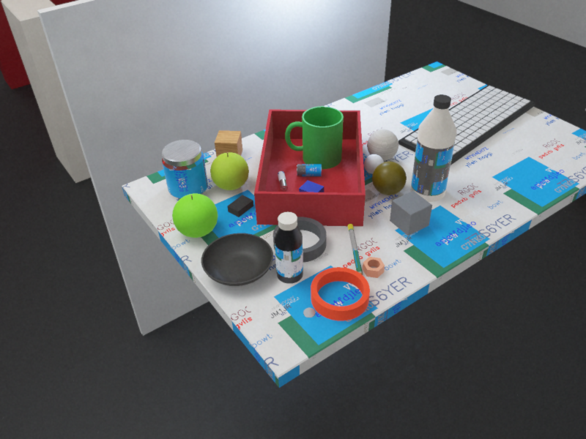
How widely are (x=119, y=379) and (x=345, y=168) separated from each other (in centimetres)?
95.6

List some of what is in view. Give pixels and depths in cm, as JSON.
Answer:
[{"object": "pencil", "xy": [354, 249], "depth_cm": 100.7}, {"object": "ball", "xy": [389, 178], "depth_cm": 108.9}, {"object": "bottle", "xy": [434, 151], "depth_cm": 104.0}, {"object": "cube", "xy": [228, 143], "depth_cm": 120.5}]

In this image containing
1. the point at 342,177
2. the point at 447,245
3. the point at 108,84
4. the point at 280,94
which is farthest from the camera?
the point at 280,94

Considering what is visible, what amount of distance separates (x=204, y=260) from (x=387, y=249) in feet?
1.066

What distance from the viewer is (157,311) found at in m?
1.754

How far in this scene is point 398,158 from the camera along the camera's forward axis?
1.231m

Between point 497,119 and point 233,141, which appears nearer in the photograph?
point 233,141

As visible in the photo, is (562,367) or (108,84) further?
(562,367)

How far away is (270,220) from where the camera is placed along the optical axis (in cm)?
106.9

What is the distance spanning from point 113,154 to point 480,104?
0.890 meters

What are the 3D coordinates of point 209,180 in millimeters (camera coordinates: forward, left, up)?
(1188, 174, 82)

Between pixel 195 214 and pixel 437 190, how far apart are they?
464 millimetres

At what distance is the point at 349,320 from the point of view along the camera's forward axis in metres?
0.898

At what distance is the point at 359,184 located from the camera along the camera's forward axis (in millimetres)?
1110

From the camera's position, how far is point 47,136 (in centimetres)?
267.5

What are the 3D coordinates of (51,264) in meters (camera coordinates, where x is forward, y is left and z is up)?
(2.023, 0.858, -0.160)

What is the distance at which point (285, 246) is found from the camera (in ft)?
2.971

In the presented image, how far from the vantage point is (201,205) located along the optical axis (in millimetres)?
1012
